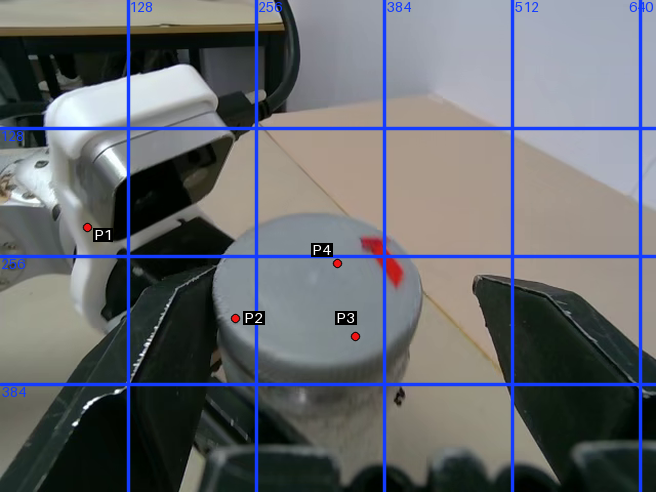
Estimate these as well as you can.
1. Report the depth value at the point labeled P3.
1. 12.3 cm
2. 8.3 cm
2. 8.3 cm
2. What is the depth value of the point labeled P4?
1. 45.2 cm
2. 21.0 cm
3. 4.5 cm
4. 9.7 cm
4. 9.7 cm
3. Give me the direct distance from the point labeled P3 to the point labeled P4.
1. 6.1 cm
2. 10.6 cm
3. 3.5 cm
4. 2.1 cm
4. 2.1 cm
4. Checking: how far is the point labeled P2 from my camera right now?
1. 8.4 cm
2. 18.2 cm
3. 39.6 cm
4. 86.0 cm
1. 8.4 cm
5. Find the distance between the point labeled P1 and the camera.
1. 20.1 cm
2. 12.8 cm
2. 12.8 cm
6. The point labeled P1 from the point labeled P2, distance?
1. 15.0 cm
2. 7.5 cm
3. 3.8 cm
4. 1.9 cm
2. 7.5 cm
